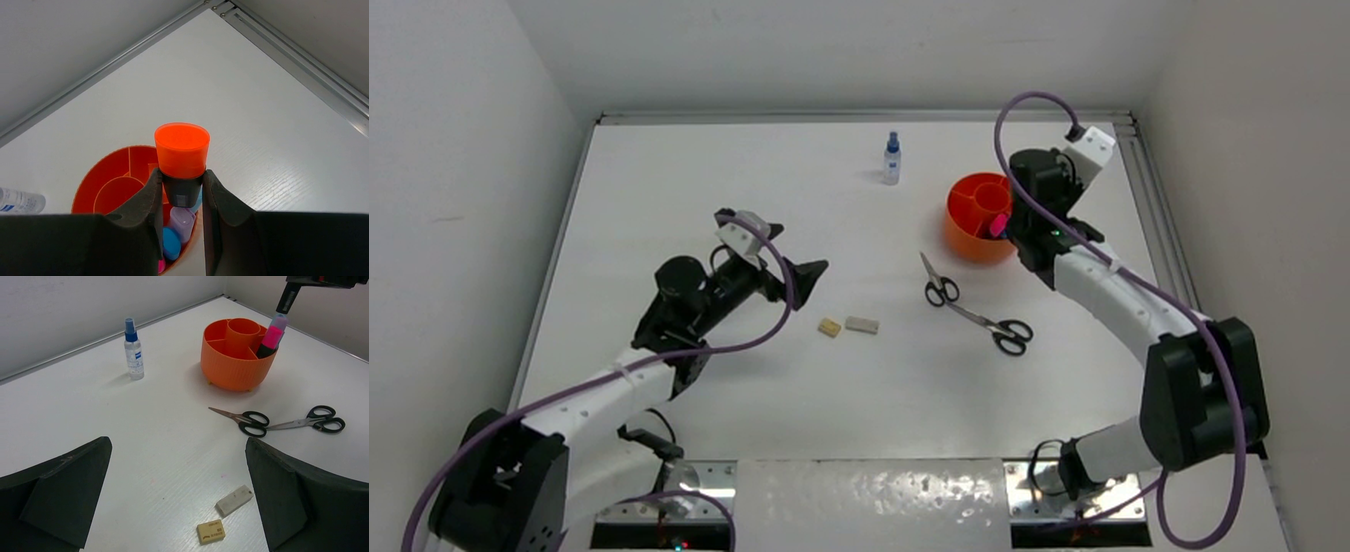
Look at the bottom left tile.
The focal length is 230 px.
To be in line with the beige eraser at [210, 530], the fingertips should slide 37 mm to the right.
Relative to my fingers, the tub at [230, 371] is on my right.
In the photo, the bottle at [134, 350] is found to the left of the gripper.
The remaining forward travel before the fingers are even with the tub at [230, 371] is 244 mm.
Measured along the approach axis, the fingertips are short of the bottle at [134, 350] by 287 mm.
